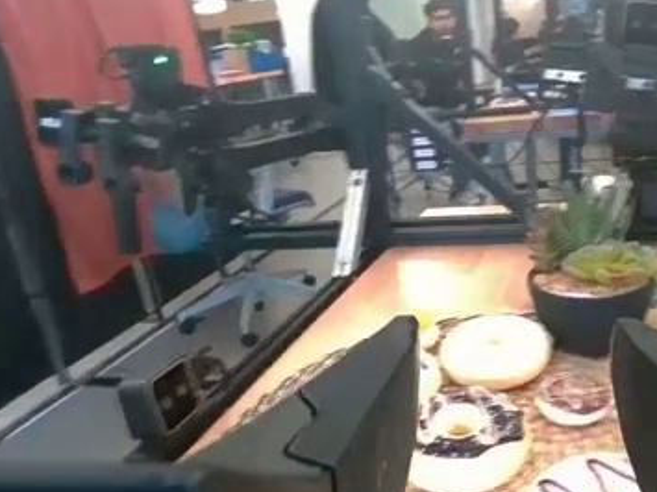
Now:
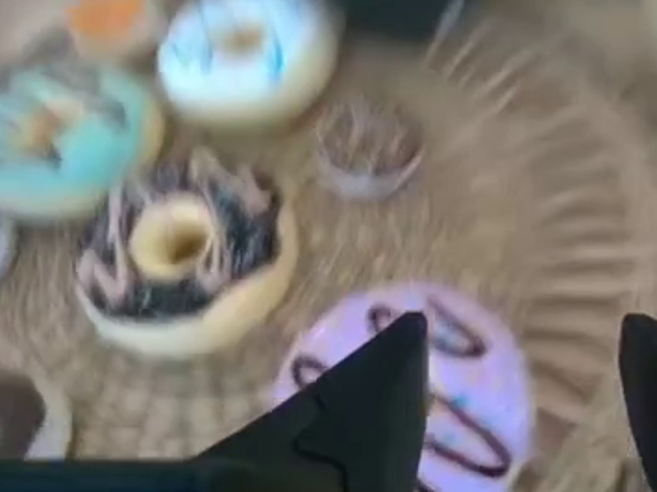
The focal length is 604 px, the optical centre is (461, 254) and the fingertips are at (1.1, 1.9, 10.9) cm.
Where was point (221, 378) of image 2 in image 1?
out of view
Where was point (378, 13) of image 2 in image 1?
[577, 330]
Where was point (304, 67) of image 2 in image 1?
[531, 355]
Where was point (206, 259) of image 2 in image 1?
[481, 430]
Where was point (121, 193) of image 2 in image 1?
[428, 399]
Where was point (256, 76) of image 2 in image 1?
[503, 356]
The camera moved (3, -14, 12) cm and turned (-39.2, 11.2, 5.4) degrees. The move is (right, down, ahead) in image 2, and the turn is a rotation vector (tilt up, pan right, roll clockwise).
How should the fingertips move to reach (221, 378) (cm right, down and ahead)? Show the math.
Same point in image 1: out of view, so can't triangulate
Depth ≈ 21.9 cm
Right of the camera = (x - centre x) · depth / focal length = (221 - 461) · 21.9 / 604 = -8.7 cm
Down from the camera = (y - centre y) · depth / focal length = (378 - 254) · 21.9 / 604 = 4.5 cm
From the fingertips = (right, down, depth) - fingertips = (-8.7, 4.5, 21.9) - (1.1, 1.9, 10.9) = (-9.8, 2.6, 11.0) cm
Between the fingers? no
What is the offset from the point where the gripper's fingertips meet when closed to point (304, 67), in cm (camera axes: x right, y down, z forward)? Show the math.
Same point in image 1: (531, 355)
Lens distortion: small
Without the rotation = (531, 355) rotated by (39.2, -11.2, -5.4) degrees = (397, -93)
Shift in y = -93 - 67 = -160 px
Pixels from centre = -93 - 254 = -347 px
Depth = (focal length · move down - pixels from centre · move ahead) / shift = (604 · (-14) - (-347) · 12) / (-160) = (-8456 - (-4164)) / (-160) = -4292 / (-160) = 26.8 cm
Right of the camera = (x - centre x) · depth / focal length = (304 - 461) · 26.8 / 604 = -7.0 cm
Down from the camera = (y - centre y) · depth / focal length = (67 - 254) · 26.8 / 604 = -8.3 cm
From the fingertips = (right, down, depth) - fingertips = (-7.0, -8.3, 26.8) - (1.1, 1.9, 10.9) = (-8.1, -10.2, 15.9) cm
Between the fingers? no
